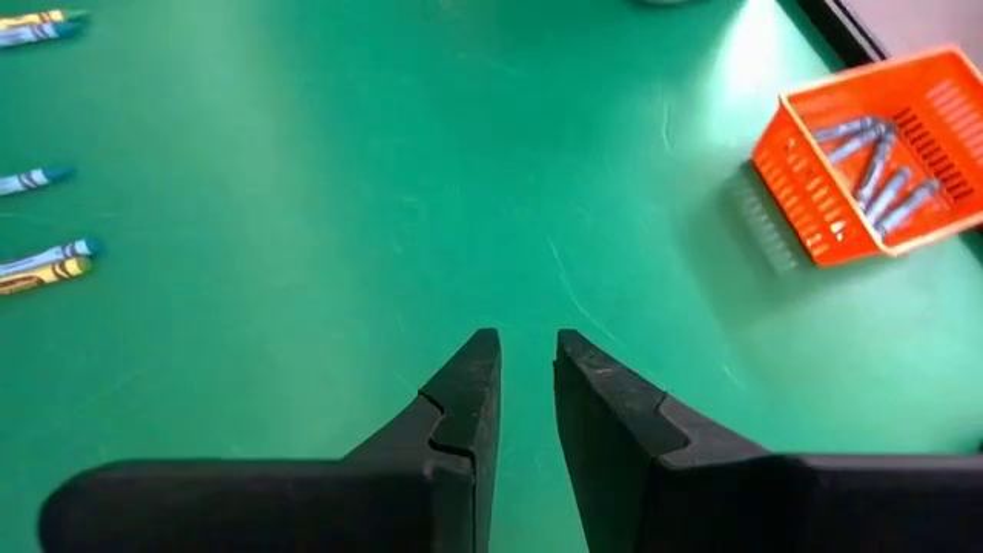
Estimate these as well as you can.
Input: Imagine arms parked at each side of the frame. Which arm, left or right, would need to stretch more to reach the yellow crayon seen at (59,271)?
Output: right
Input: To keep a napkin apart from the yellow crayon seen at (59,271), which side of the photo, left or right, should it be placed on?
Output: right
